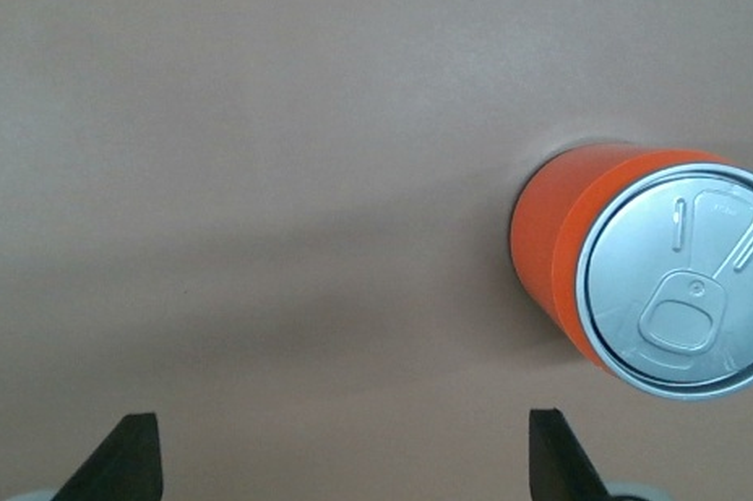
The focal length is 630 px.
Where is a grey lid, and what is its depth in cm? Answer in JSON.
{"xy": [698, 261], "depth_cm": 42.5}
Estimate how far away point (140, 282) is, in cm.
64.0
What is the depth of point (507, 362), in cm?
63.9
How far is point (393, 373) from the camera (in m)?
0.643
